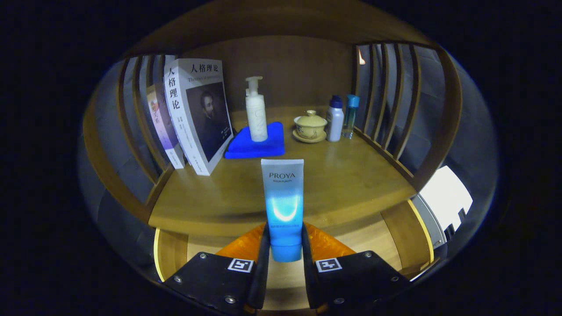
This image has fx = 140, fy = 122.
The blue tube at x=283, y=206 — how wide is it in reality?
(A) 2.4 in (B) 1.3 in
(B) 1.3 in
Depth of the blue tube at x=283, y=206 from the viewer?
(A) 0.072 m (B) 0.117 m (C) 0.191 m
(B) 0.117 m
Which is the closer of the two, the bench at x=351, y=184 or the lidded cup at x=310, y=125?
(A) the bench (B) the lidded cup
(A) the bench
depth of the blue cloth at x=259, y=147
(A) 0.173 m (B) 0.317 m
(B) 0.317 m
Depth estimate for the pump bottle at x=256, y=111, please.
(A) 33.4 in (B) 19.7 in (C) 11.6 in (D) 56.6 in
(C) 11.6 in
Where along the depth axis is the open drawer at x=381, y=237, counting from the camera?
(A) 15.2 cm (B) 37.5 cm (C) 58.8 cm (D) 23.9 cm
(D) 23.9 cm
